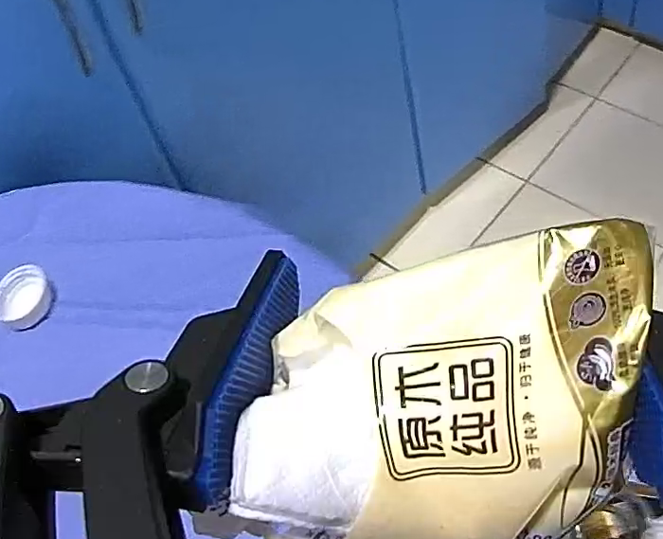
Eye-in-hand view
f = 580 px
Of pixel [572, 423] and pixel [279, 127], the camera is closer to pixel [572, 423].
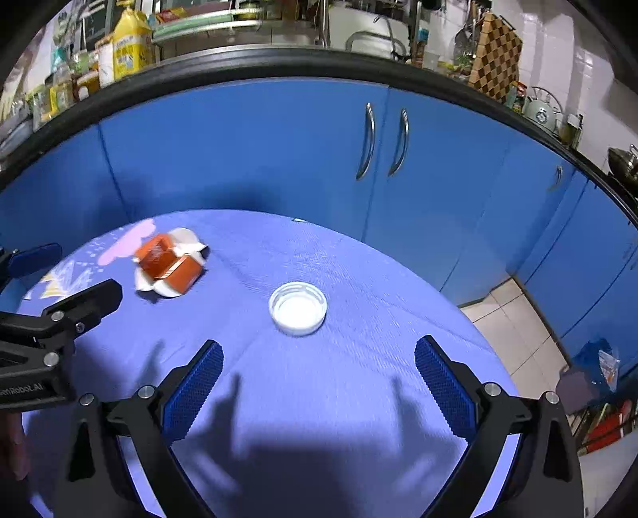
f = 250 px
Of pixel [447, 171] and pixel [374, 115], the camera is closer to pixel [374, 115].
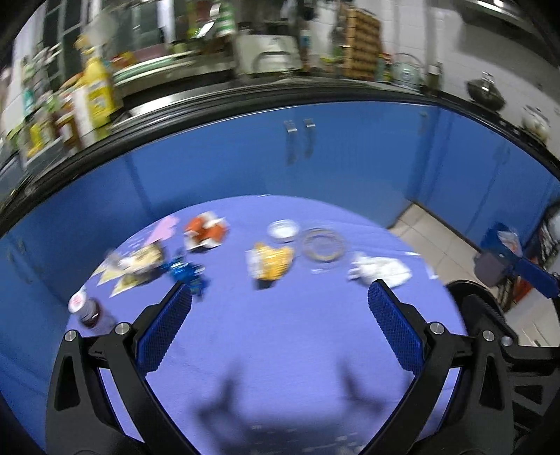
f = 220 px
Of pixel [206, 341] and pixel [199, 80], the camera is closer to pixel [206, 341].
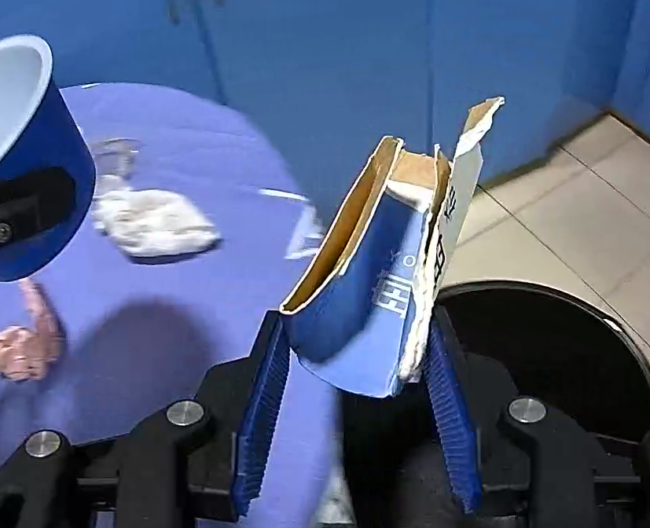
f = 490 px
Of pixel [527, 203] and pixel [146, 438], the camera is closer to pixel [146, 438].
